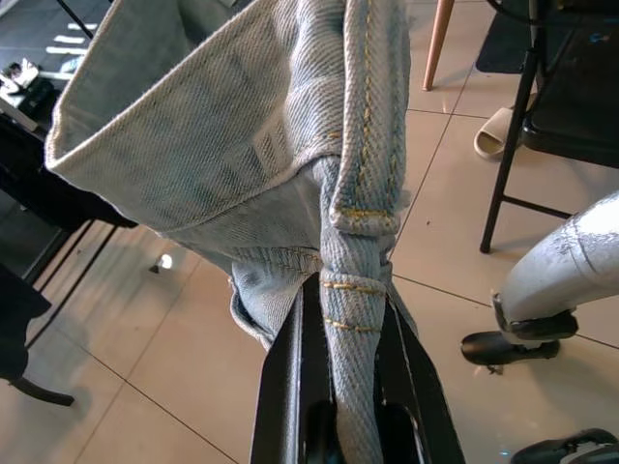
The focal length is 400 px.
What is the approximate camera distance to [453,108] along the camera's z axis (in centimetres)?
115.9

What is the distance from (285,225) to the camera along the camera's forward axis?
11.7cm

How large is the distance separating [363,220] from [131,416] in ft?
3.643

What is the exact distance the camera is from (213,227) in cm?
14.3

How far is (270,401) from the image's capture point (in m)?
0.067

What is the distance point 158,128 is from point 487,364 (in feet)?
2.875

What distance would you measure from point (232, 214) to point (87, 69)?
0.096 m

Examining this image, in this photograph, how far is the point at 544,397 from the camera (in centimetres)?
77.8

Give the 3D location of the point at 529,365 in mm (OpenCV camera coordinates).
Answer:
(448, 279, 808)

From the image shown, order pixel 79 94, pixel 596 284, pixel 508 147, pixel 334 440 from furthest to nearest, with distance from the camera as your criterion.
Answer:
pixel 508 147 → pixel 596 284 → pixel 79 94 → pixel 334 440

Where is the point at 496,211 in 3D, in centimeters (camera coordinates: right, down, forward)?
(38.4, -4.1, 81.9)

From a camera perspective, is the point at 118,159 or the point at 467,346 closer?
the point at 118,159

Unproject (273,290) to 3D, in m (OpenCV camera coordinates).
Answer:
(-0.013, 0.020, 0.131)

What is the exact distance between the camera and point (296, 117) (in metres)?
0.092

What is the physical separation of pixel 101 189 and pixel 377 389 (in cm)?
11.7

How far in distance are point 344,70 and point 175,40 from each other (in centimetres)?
12.8

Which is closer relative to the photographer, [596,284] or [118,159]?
[118,159]

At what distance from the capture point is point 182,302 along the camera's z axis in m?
1.086

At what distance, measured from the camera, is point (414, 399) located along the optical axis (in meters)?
0.065

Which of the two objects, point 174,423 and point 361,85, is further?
point 174,423

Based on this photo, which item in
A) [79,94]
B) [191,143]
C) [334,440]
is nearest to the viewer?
[334,440]

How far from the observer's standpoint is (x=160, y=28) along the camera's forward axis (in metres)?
0.164

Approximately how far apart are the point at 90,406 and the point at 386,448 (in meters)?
1.188
